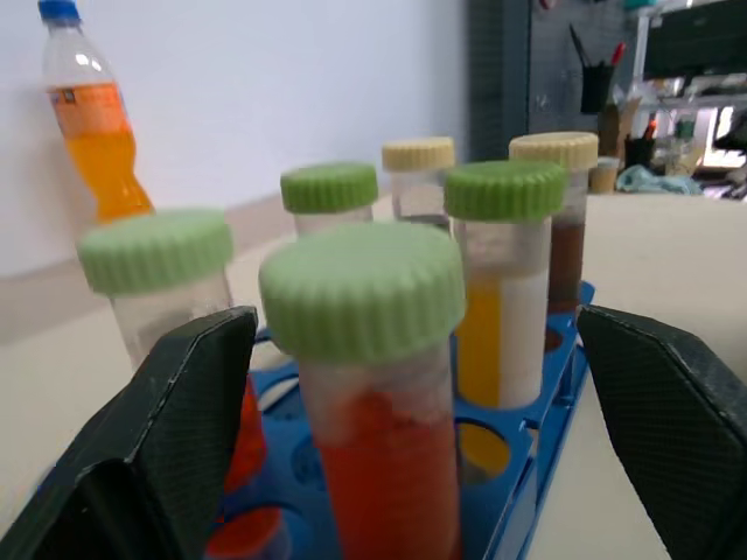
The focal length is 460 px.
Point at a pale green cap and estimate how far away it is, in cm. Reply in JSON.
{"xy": [369, 292], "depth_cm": 6.9}
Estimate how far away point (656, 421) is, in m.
0.072
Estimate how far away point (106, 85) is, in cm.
43.6
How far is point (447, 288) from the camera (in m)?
0.075
